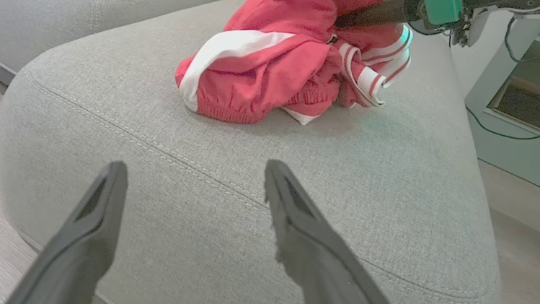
Q1. Is the gap between the camera and the grey-green seat @ 193,126 smaller than 70 cm? Reply YES or NO.
A1. YES

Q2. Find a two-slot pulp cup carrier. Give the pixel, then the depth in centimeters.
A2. I'd need a view that shows the two-slot pulp cup carrier, and this one doesn't.

Q3. Any idea how far the surface at 507,216 is from the clothing @ 279,61 in centimeters? Tell me briefly.
A3. Just about 103.0 cm.

